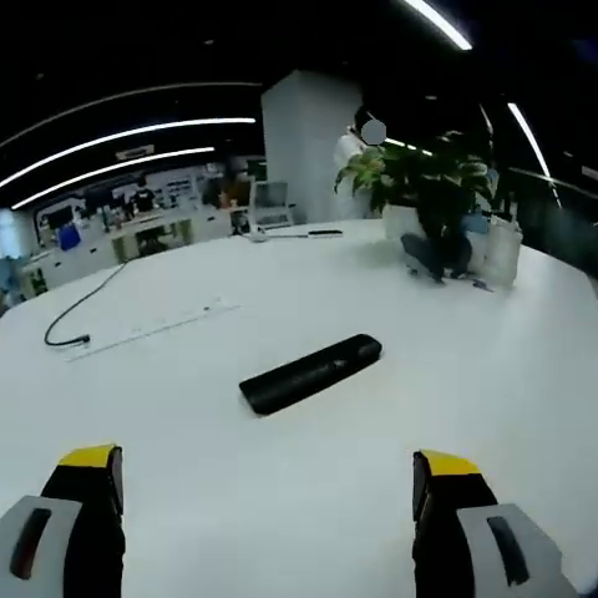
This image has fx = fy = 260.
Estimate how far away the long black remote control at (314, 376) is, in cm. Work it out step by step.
True size ≈ 3.6 cm
Edge pixels: (306, 356), (320, 390)
Apparent size = √((320 - 306)² + (390 - 356)²) = 37 px
Depth = focal length × true size / apparent size = 260 × 3.6 / 37 = 25.3 cm
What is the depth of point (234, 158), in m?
3.401
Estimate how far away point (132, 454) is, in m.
0.182
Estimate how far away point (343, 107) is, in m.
2.311
